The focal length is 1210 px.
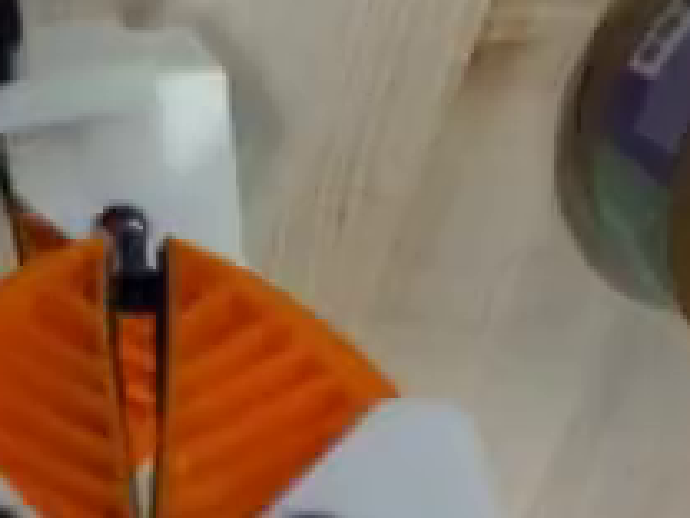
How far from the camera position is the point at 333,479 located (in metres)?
0.14

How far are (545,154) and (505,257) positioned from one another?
3.9 centimetres

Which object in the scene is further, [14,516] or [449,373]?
[449,373]

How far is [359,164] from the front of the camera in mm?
416

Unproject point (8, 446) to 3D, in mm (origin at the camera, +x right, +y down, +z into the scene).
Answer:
(-39, 22, 137)

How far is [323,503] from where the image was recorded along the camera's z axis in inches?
5.18

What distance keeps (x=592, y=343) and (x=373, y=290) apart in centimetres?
8.9

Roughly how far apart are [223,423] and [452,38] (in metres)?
0.28

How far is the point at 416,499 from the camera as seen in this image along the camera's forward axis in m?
0.13

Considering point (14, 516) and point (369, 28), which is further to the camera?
point (369, 28)

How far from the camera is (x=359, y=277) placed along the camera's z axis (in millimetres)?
433

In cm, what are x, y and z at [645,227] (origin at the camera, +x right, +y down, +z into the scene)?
(8.6, -1.0, 38.1)

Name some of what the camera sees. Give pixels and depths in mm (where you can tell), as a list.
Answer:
- white holder (104, 94): 191 mm
- bucket (635, 154): 381 mm
- thin dark screw (127, 254)

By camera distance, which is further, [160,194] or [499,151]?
[499,151]

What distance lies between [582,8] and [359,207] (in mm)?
97

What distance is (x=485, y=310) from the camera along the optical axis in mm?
452

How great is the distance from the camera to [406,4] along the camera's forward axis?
1.312 feet

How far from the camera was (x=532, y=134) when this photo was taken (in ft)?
1.42
